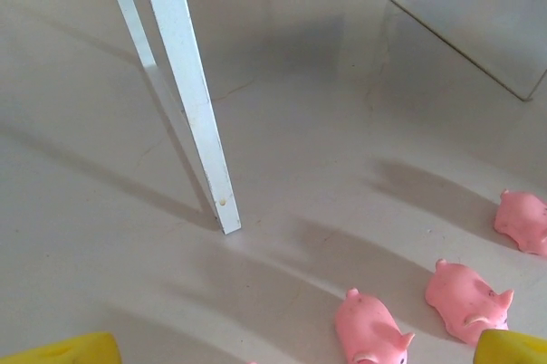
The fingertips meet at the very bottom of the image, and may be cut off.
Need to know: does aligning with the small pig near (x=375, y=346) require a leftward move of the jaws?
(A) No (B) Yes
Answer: A
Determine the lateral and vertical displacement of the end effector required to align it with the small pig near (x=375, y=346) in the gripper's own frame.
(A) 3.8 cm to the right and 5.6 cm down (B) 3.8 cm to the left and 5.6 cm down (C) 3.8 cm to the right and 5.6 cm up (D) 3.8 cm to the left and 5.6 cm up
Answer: A
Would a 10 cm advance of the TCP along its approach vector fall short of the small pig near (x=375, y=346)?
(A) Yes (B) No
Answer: B
